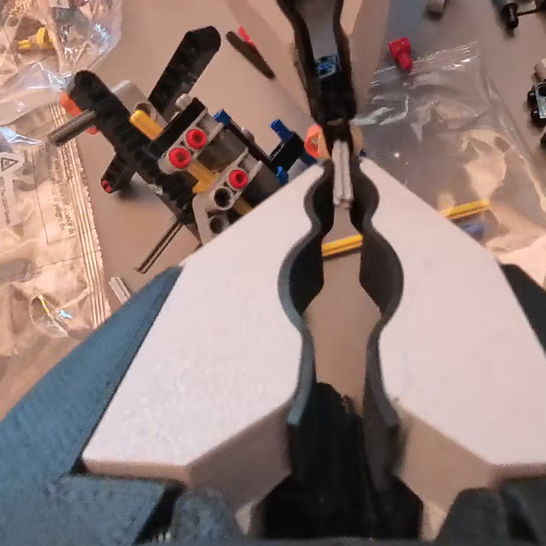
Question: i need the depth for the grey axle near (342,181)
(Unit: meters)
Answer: 0.128

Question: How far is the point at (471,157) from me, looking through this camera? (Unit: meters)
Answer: 0.195

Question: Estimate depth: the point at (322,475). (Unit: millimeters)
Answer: 182

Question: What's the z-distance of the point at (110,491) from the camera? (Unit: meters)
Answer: 0.067

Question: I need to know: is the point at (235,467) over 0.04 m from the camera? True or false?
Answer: True

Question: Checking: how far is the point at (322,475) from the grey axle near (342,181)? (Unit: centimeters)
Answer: 10.4

